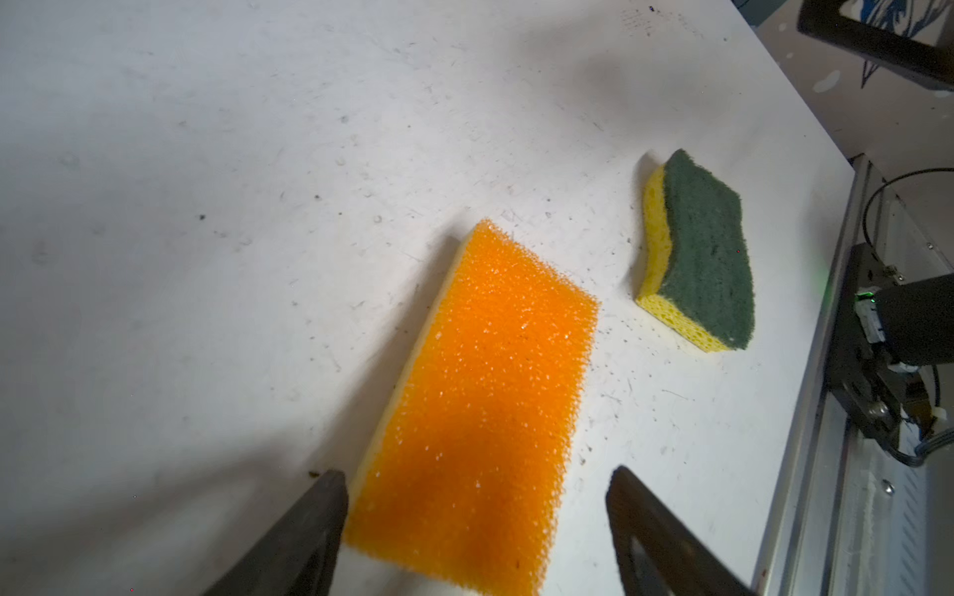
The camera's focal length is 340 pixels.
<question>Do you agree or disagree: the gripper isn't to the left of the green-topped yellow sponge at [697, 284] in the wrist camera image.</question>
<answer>disagree</answer>
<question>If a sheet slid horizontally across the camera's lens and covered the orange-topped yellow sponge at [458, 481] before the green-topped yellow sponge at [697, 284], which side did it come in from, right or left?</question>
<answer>left</answer>
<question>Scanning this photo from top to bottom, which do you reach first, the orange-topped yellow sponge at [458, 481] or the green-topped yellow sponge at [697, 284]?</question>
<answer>the green-topped yellow sponge</answer>
